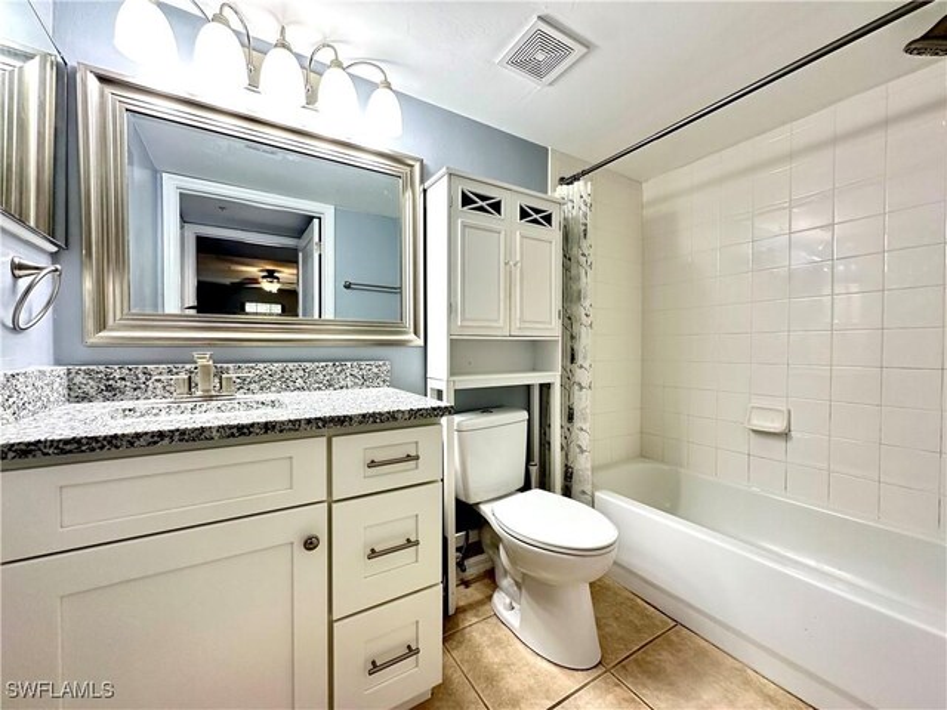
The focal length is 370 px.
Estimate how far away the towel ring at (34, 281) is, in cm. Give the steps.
Edges: (20, 257), (20, 332)
True span: about 17.5 cm
Apparent span = 332 - 257 = 75 px
Depth = focal length * true span / apparent span = 370 * 17.5 / 75 = 86.3 cm
